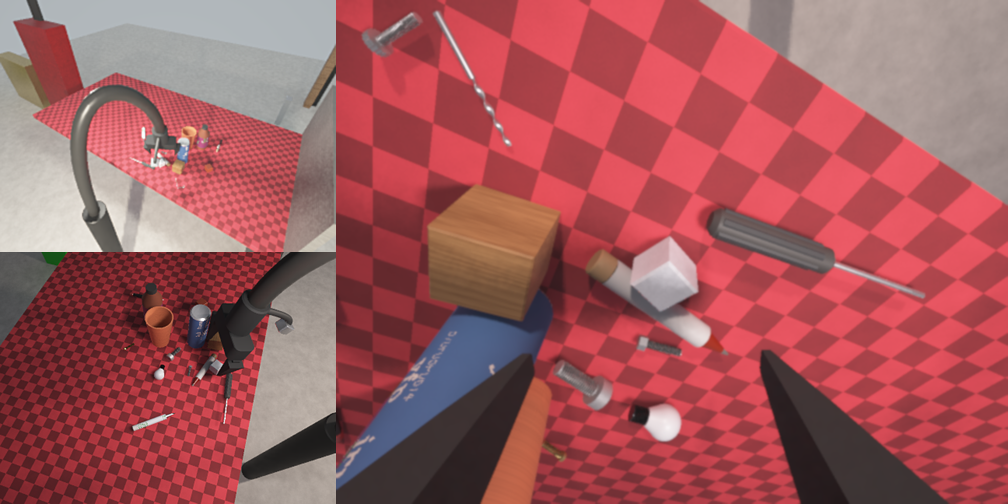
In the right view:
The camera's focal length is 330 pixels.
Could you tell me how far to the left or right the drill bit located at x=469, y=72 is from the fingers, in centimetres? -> left: 7.3 centimetres
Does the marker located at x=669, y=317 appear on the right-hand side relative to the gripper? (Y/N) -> Y
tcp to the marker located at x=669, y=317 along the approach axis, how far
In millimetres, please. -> 48 millimetres
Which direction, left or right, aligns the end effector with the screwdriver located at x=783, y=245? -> right
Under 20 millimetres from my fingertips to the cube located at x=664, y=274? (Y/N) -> N
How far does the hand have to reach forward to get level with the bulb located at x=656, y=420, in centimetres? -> 7.5 centimetres
